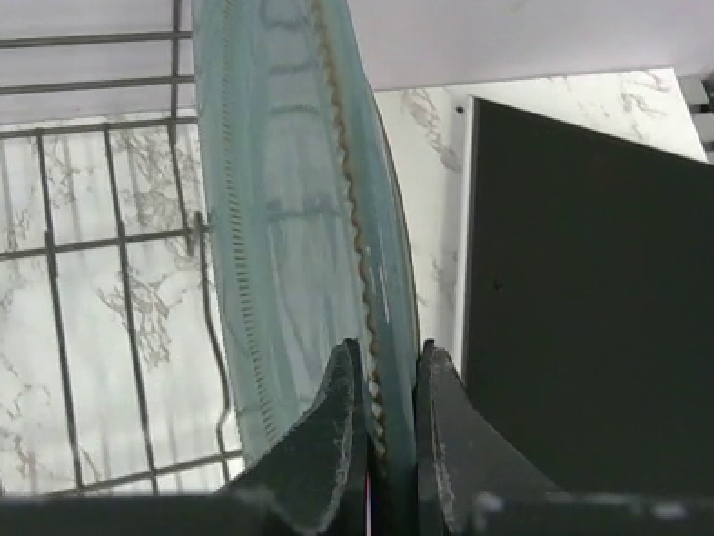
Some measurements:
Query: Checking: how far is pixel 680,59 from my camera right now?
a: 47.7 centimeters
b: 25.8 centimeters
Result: a
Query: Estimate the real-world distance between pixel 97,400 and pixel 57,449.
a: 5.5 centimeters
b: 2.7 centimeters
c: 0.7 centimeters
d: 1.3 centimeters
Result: b
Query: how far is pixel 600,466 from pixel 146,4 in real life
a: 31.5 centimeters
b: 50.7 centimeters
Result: a
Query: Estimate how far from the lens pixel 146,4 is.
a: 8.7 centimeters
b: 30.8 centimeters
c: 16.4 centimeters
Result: b
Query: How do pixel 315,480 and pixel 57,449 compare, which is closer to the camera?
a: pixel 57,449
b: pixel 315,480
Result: b
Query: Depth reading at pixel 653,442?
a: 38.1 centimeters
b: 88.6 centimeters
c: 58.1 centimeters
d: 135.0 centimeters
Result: a
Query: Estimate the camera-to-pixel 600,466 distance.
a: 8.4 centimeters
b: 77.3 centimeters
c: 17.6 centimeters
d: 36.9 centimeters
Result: d
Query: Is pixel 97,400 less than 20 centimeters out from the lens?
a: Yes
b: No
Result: b
